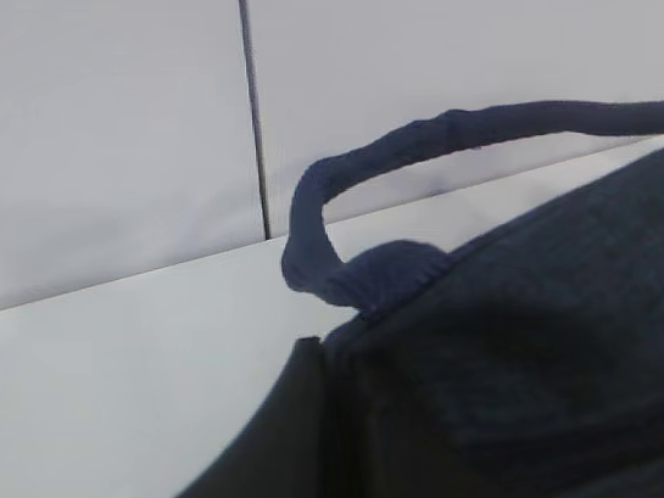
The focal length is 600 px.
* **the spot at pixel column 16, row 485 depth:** 28 centimetres
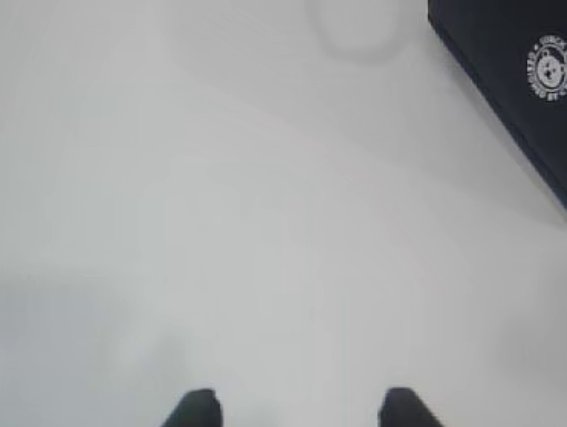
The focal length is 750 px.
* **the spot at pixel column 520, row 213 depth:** 44 centimetres
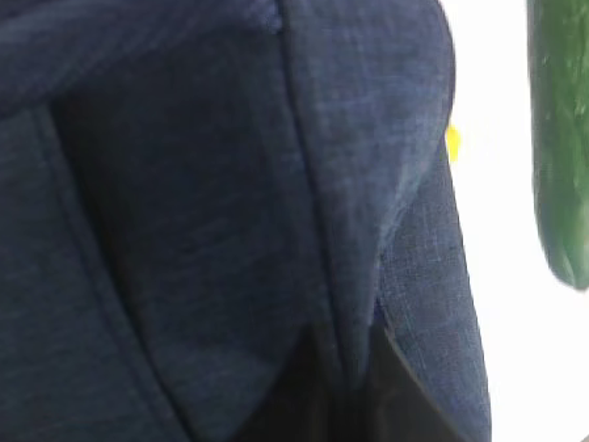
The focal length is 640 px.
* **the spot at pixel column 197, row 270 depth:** 12 centimetres
